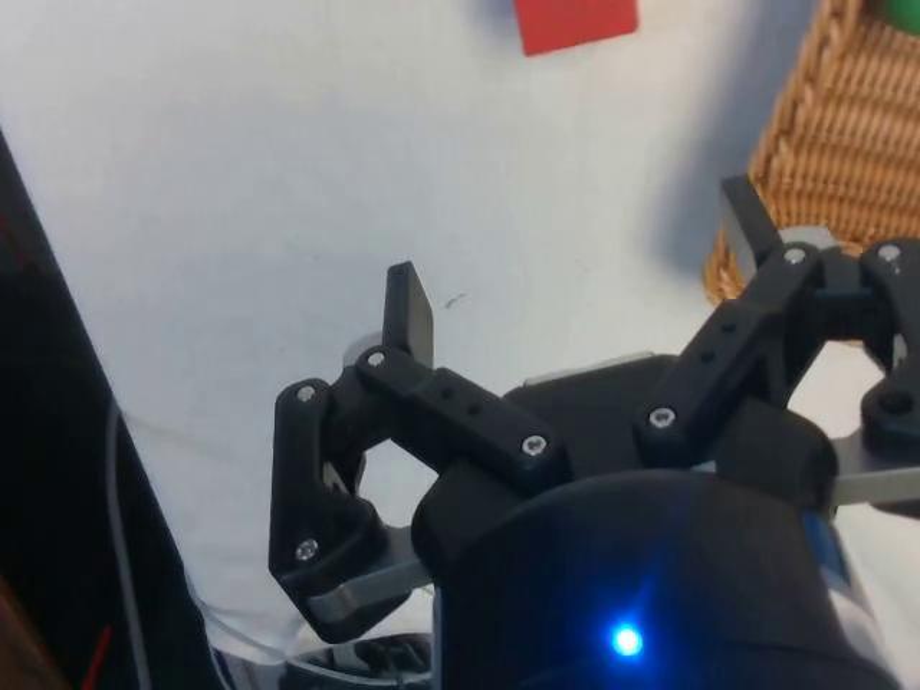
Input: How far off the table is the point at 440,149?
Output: 0 cm
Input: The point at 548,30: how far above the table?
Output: 5 cm
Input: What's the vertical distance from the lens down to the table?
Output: 41 cm
